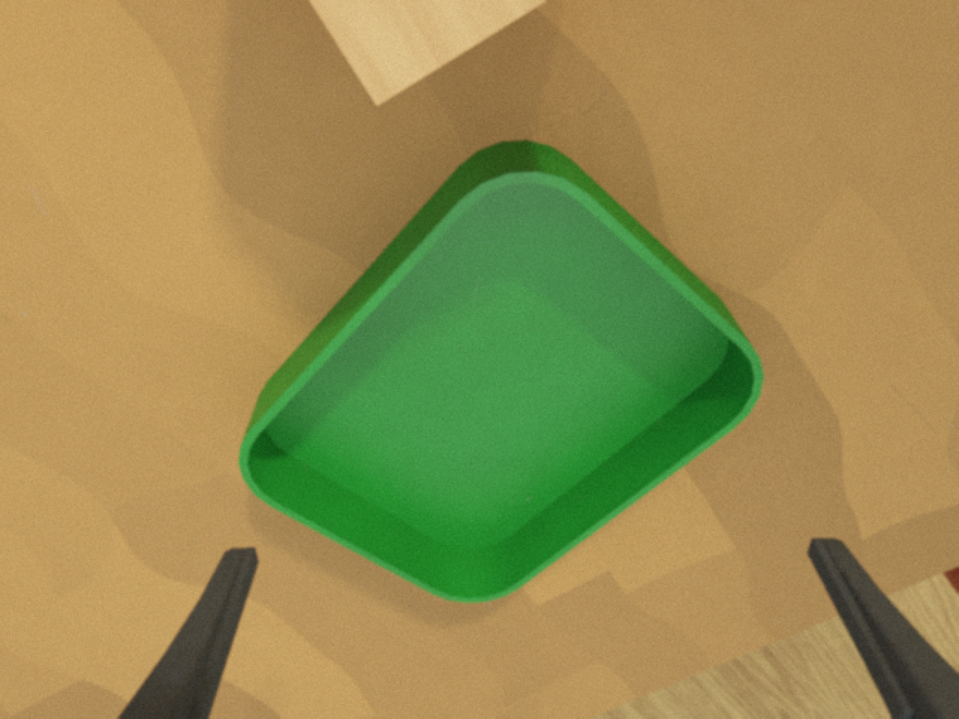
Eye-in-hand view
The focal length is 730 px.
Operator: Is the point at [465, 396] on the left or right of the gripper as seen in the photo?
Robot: left
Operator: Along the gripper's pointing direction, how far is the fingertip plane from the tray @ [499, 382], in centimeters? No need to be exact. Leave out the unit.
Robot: 11
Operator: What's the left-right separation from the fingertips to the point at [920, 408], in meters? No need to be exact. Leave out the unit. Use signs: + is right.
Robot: 0.15
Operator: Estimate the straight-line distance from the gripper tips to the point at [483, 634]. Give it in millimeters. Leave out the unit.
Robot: 217
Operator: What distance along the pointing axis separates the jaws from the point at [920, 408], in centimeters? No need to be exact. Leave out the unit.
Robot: 12
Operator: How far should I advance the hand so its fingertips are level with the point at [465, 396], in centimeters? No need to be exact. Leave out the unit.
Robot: 11
